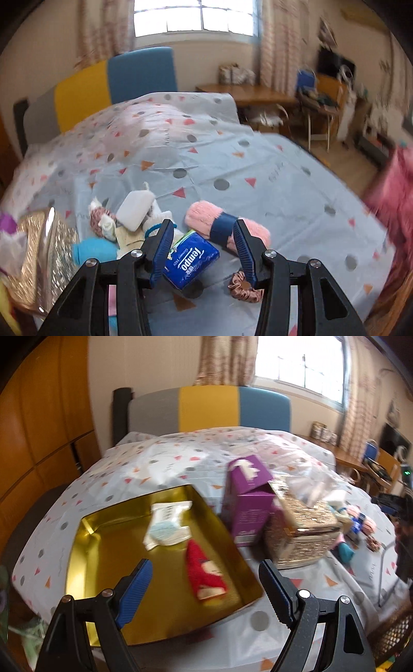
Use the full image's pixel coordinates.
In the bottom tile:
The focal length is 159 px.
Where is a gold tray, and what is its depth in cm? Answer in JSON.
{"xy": [108, 543], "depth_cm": 29.4}
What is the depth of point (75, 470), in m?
0.911
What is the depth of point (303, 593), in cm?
6.7
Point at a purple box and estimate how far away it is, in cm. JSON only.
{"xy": [248, 501], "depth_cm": 21.7}
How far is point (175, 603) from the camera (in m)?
0.207
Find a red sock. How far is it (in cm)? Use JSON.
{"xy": [206, 574], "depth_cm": 20.7}
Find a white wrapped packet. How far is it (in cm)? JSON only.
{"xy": [168, 527], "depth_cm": 26.7}
